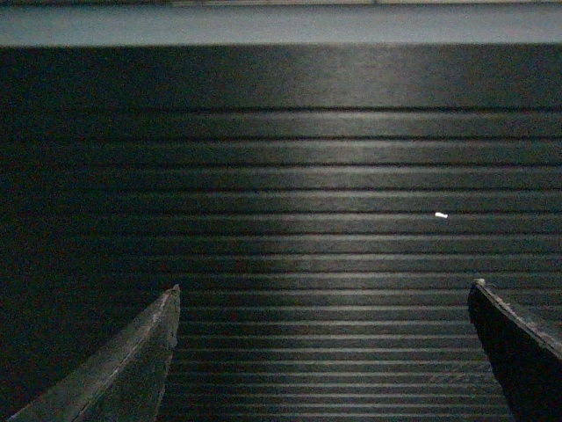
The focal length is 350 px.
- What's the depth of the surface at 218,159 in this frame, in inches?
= 11.0
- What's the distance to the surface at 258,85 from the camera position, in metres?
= 0.252
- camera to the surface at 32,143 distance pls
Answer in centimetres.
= 27.5
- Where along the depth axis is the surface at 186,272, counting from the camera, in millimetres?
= 334
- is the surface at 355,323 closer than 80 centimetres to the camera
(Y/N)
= Y
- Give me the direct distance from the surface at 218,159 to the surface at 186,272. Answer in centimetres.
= 11.9
